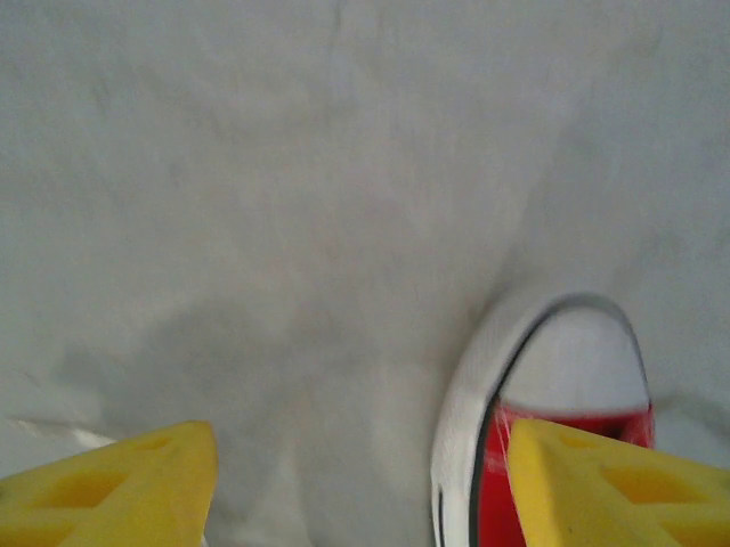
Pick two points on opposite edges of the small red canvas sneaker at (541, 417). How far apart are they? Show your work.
Actual size ≈ 8.2 cm
Edge pixels: (440, 417), (651, 417)
Size in the image = 651 - 440 = 211 px
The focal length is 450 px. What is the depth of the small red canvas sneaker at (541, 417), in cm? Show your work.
Distance from the camera = focal length · actual size / size in the image = 450 · 8.2 / 211 = 17.5 cm
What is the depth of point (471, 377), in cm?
18.4
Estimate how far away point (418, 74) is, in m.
0.22
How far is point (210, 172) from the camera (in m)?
0.18
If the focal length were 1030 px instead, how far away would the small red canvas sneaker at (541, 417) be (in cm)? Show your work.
Distance from the camera = focal length · actual size / size in the image = 1030 · 8.2 / 211 = 40.0 cm
